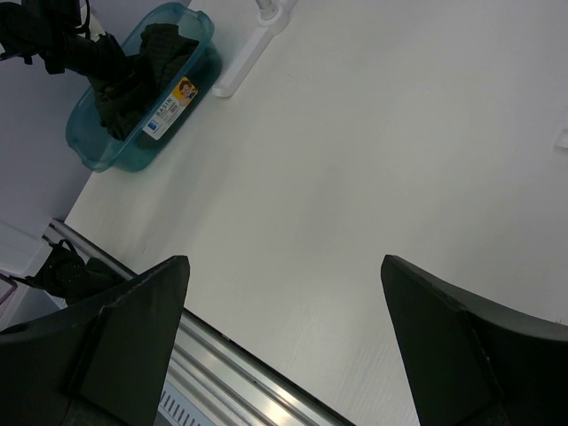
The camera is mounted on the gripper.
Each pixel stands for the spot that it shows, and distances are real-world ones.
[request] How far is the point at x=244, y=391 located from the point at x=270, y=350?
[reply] Approximately 63 millimetres
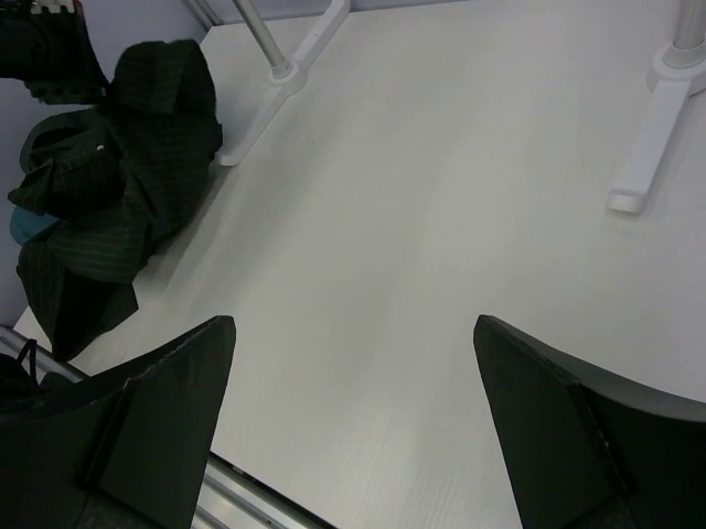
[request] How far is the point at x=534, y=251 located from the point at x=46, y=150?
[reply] Approximately 683 millimetres
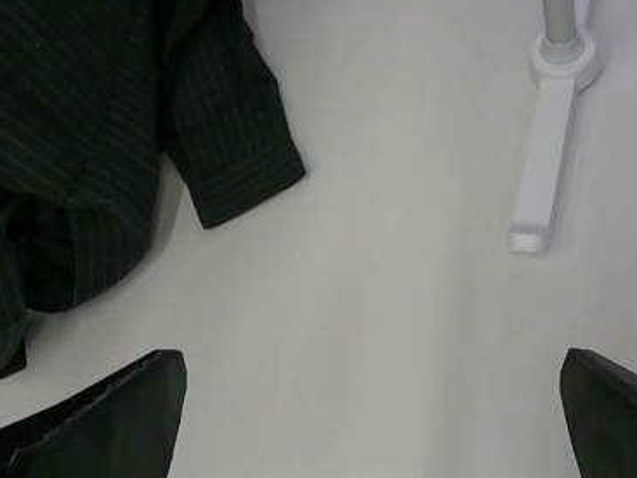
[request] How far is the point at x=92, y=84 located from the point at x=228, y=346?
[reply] Approximately 237 millimetres
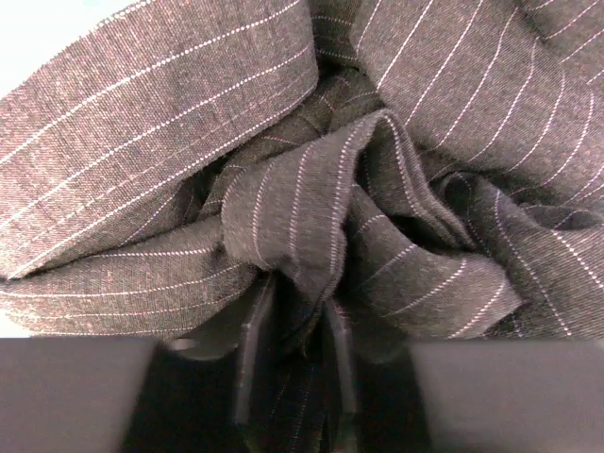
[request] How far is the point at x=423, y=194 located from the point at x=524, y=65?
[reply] Approximately 65 millimetres
